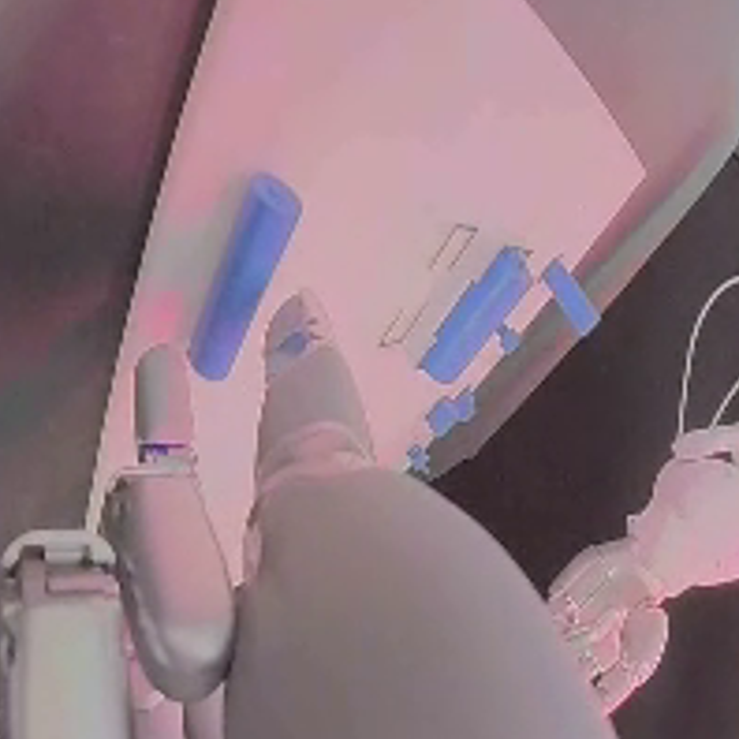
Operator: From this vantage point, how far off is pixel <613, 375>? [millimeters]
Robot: 819mm
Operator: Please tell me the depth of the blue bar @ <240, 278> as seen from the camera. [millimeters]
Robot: 124mm
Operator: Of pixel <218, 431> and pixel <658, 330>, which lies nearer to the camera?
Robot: pixel <218, 431>
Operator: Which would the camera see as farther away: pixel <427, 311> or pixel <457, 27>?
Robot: pixel <427, 311>
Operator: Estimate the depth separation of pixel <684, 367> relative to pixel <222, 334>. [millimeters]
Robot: 623mm
